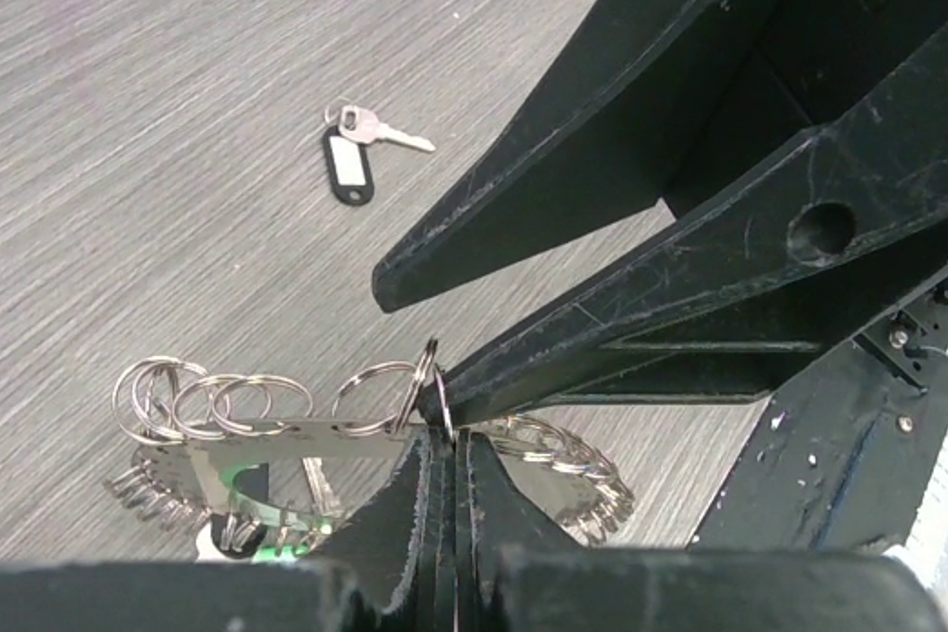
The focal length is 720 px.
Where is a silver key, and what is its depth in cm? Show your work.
Location: (360, 126)
Edge pixels: (338, 120), (433, 144)
Size in pixels = sqrt((433 - 338)**2 + (144 - 120)**2) = 98 px
Physical size ~ 5.2 cm
Depth = focal length * physical size / size in pixels = 720 * 5.2 / 98 = 38.2 cm
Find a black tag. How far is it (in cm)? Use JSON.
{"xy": [347, 162], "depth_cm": 36.7}
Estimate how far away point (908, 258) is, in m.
0.116
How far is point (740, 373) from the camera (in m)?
0.160
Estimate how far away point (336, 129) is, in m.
0.373
